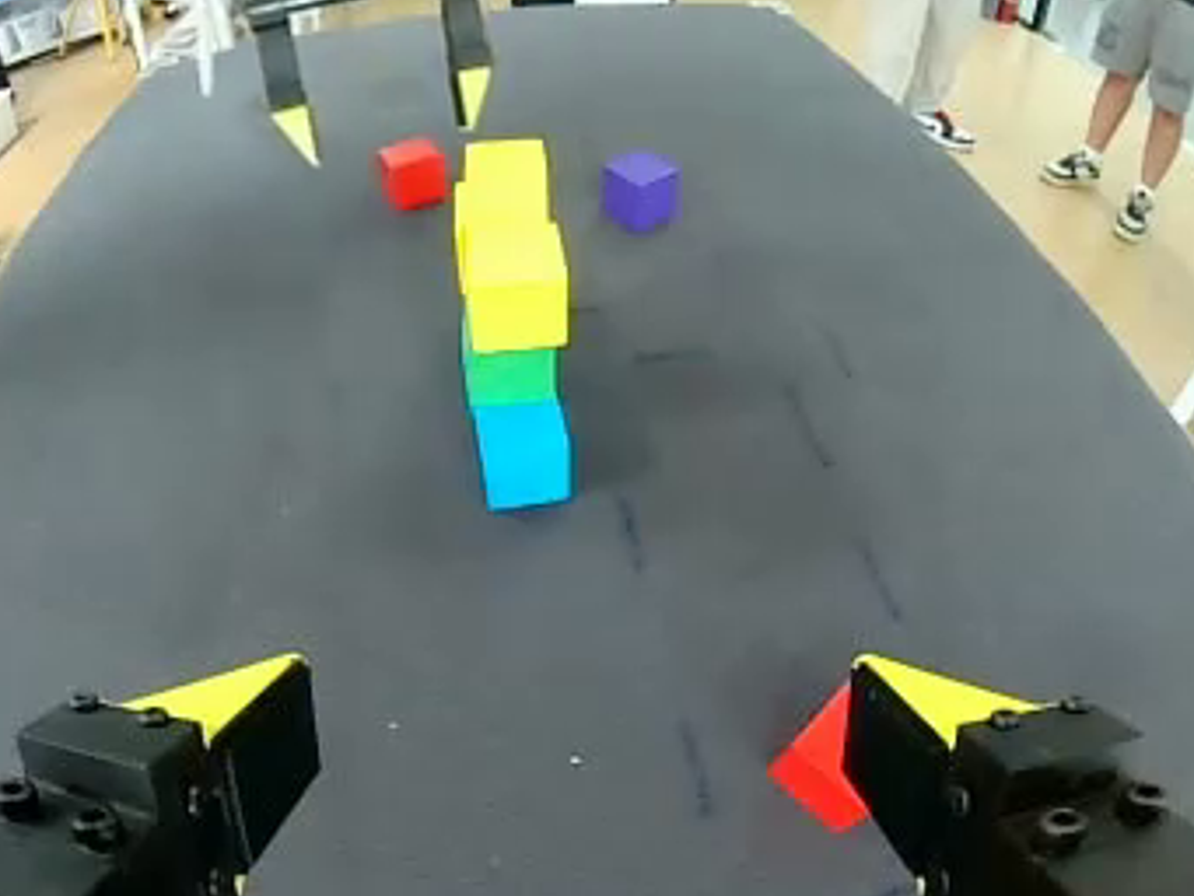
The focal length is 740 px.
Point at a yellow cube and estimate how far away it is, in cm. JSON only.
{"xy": [519, 274], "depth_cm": 21.7}
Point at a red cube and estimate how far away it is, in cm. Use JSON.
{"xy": [418, 180], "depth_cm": 39.7}
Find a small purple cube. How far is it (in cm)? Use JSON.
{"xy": [635, 180], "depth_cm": 37.6}
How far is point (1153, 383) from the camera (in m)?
1.38
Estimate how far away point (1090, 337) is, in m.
0.34
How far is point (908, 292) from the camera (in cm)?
35.8
